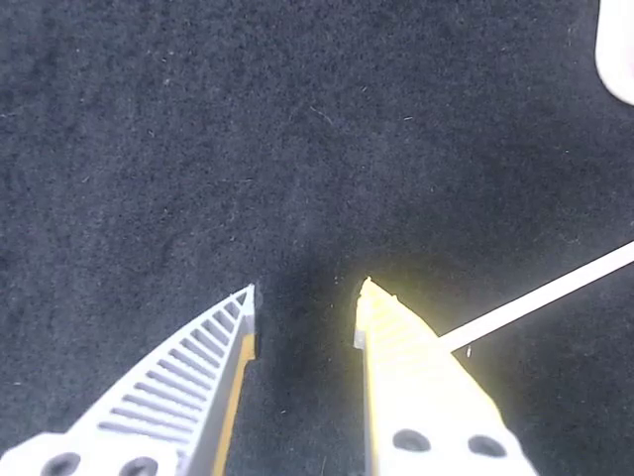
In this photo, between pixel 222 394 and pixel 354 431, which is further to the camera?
pixel 354 431

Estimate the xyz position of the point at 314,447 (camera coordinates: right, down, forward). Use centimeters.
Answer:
(0.3, 7.0, 14.8)

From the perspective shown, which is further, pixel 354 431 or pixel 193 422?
pixel 354 431

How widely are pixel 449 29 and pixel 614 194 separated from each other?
84mm

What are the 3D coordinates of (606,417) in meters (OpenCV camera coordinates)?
(0.105, 0.065, 0.157)

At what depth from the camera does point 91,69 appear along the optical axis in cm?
15.0

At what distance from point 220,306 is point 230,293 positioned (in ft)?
0.085

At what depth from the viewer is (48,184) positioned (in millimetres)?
146

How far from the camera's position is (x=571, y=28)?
0.548ft

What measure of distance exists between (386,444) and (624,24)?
0.179 metres

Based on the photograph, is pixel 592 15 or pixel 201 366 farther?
pixel 592 15

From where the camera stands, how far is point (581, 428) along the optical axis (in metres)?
0.156

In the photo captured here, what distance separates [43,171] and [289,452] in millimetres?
121

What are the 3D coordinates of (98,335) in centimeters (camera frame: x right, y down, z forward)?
(-6.5, 3.3, 14.3)

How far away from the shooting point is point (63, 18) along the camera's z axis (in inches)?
5.96

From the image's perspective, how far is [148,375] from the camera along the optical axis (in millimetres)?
98

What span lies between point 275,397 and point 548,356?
3.74 inches

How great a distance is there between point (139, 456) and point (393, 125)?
0.125 m

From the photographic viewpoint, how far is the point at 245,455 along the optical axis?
146mm

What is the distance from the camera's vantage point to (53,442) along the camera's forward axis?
0.075 meters

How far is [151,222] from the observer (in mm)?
148
